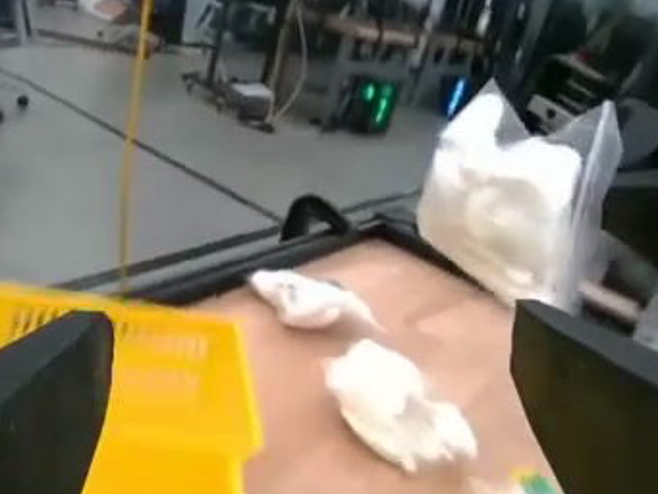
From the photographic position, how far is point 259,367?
45.2 cm

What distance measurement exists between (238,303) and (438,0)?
5107mm

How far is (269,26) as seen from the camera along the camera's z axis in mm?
4548

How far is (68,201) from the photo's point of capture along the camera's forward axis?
2500 millimetres

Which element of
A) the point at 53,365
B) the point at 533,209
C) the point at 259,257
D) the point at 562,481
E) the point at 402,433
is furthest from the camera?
the point at 259,257

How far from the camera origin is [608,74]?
33.3cm

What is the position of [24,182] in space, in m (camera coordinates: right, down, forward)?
(-1.316, -0.277, 2.548)

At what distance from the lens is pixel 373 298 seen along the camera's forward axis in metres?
0.604

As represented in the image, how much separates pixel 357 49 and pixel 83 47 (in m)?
2.294

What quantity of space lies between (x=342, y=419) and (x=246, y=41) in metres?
4.558

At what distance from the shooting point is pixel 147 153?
10.820 feet

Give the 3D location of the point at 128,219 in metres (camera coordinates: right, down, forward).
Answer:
(-0.837, -0.116, 2.522)

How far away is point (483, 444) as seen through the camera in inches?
17.77

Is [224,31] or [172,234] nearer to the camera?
[172,234]

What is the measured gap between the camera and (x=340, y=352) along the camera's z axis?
0.503 metres

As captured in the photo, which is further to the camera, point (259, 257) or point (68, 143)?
point (68, 143)

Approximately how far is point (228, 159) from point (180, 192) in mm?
667

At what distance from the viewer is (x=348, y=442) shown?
41.1 centimetres

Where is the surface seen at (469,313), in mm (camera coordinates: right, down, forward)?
(134, 64, 634)

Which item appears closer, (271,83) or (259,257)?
(259,257)

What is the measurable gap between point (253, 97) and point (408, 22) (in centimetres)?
154.6

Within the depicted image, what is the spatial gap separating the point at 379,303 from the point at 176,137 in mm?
3303

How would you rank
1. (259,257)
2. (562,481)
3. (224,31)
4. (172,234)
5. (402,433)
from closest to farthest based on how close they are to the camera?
(562,481) < (402,433) < (259,257) < (172,234) < (224,31)
